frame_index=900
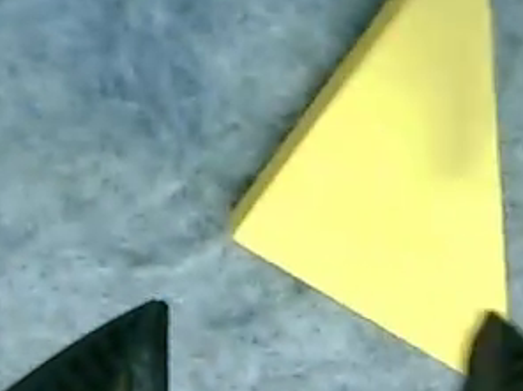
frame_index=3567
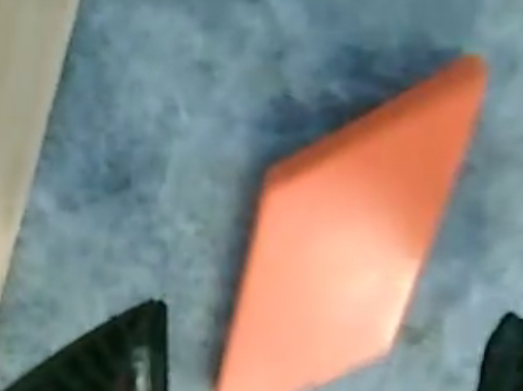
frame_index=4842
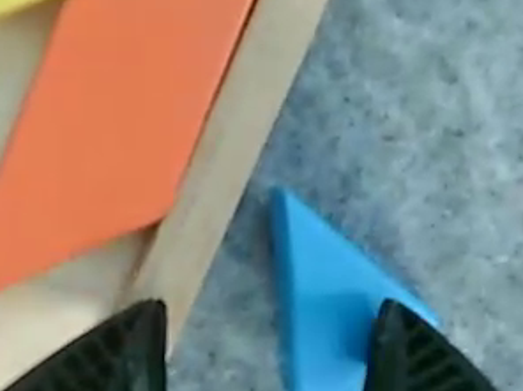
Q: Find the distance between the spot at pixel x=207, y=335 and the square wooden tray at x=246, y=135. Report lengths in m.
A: 0.034
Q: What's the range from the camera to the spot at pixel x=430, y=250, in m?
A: 0.133
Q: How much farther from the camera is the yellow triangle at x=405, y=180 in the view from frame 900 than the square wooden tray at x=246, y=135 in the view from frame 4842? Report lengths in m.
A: 0.028
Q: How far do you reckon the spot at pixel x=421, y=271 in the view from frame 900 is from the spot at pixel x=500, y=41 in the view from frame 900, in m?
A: 0.045
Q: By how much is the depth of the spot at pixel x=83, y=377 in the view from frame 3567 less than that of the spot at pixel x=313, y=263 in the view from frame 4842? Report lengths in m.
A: 0.023
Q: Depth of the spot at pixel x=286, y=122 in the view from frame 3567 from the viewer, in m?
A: 0.119
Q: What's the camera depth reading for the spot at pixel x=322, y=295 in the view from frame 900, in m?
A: 0.159
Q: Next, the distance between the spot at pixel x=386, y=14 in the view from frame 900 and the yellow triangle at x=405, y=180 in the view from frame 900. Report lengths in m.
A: 0.030
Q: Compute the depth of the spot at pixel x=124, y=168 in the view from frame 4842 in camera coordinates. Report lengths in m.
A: 0.113
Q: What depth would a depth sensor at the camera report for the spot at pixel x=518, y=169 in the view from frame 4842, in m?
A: 0.133
